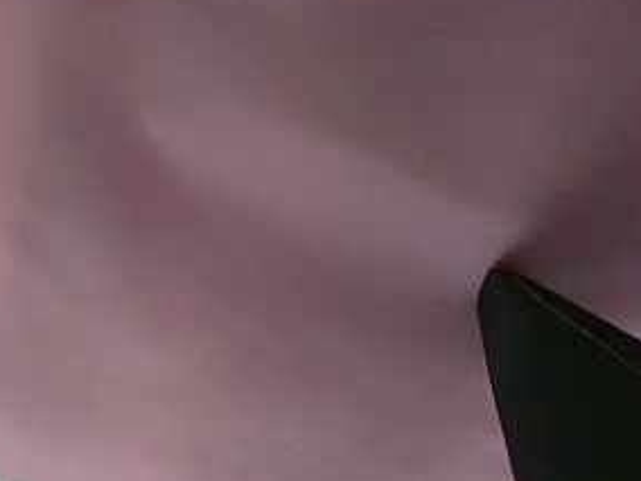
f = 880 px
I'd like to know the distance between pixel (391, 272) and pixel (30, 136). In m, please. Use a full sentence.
The straight-line distance between pixel (391, 272) and pixel (30, 136) is 0.076 m.
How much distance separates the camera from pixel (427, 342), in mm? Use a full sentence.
Measured from the camera, pixel (427, 342) is 170 mm away.
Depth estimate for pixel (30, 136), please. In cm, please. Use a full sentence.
From where the picture was taken, pixel (30, 136) is about 17.2 cm away.
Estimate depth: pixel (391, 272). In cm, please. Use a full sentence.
In camera coordinates, pixel (391, 272) has a depth of 16.5 cm.
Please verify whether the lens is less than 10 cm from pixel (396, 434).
no
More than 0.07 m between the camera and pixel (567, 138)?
yes
